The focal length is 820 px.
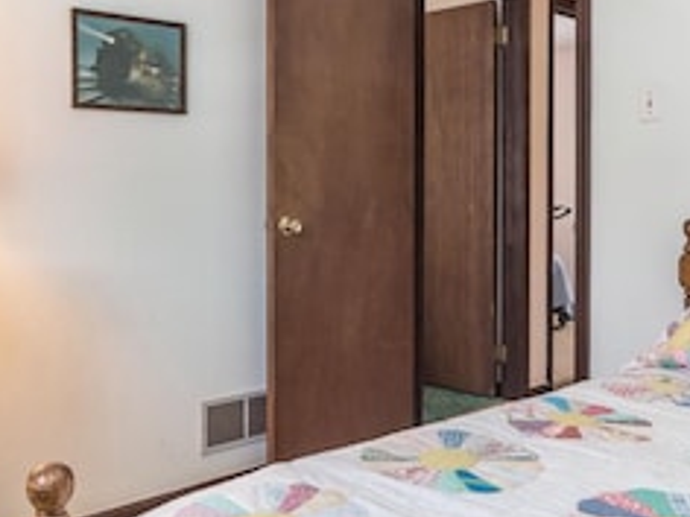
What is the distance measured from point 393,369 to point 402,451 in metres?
1.84

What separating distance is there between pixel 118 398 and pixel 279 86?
1160mm

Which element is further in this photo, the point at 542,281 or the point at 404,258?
the point at 542,281

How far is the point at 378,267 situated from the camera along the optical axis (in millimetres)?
3199

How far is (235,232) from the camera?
2.96 metres

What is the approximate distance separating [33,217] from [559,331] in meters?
3.25

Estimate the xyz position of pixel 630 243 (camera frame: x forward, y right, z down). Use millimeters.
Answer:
(2750, 943, -57)

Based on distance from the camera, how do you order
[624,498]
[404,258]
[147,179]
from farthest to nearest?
[404,258] > [147,179] > [624,498]

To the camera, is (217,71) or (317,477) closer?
(317,477)

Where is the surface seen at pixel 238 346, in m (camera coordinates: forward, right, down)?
(3.01, -0.39, 0.31)

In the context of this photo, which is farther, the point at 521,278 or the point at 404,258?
the point at 521,278

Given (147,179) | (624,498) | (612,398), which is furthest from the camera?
(147,179)

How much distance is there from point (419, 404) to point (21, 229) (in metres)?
1.79

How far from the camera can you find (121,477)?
2695 millimetres

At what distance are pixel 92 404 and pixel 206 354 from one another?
1.48 ft

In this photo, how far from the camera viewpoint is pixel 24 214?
240 cm

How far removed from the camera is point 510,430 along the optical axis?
5.18ft

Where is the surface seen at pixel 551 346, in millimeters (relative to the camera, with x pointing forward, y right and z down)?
(4485, 1103, 456)

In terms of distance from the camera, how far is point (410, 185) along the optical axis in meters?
3.32

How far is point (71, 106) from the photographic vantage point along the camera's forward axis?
2.49m

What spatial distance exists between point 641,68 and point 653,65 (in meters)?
0.04

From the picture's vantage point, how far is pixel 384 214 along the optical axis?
321cm

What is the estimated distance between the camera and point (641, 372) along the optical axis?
6.85 ft
